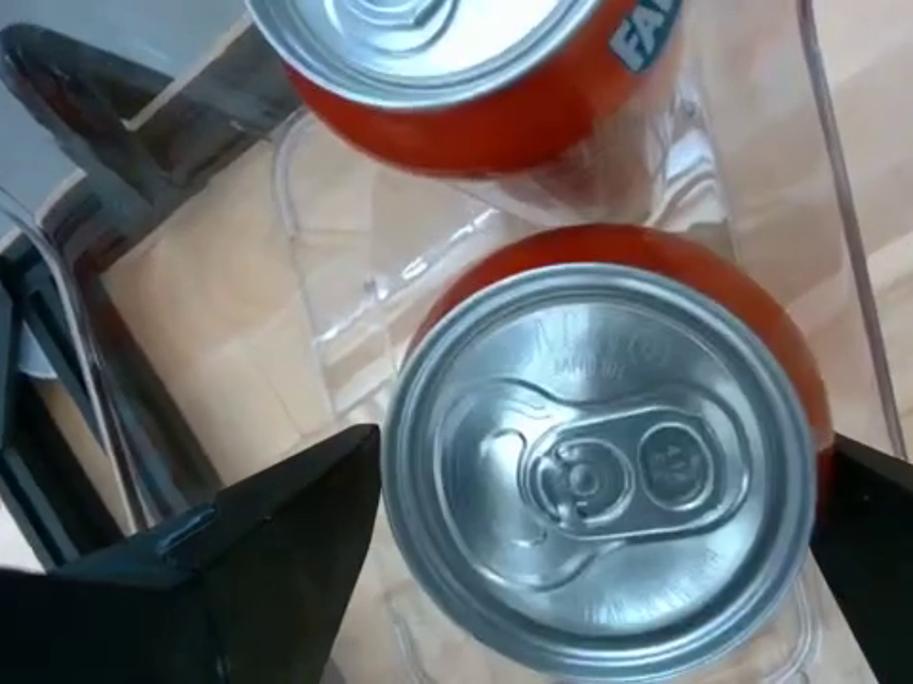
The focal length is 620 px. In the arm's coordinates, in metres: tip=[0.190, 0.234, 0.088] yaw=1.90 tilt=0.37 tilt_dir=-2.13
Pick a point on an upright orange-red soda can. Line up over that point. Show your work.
Upright orange-red soda can: pixel (609, 474)
Spot straight below the gripper: (566, 456)
Error right in the picture ≈ 0.010 m
Error up in the picture ≈ 0.004 m
Picture right, in the arm's axes = (cos(yaw), sin(yaw)) = (cos(1.90), sin(1.90)) = (-0.323, 0.946)
Picture up, in the arm's axes = (-sin(yaw), cos(yaw)) = (-0.946, -0.323)
Move = error right × picture right + error up × picture up = 0.010 × (-0.323, 0.946) + 0.004 × (-0.946, -0.323) = (-0.007, 0.008) m
Target = tip + move = (0.190, 0.234) + (-0.007, 0.008) = (0.183, 0.242) m
Distance to move = √((-0.007)² + 0.008²) = 0.011 m
Lined up already (within 0.02 m)? 0.011 < 0.02, so yes
